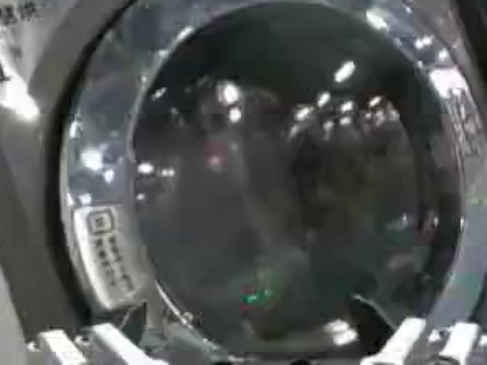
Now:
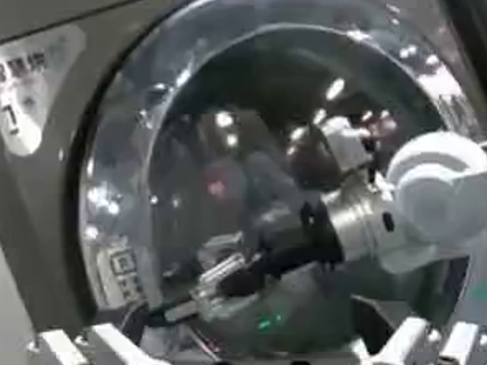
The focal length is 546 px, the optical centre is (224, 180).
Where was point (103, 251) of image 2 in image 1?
[79, 210]
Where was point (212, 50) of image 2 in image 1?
[208, 16]
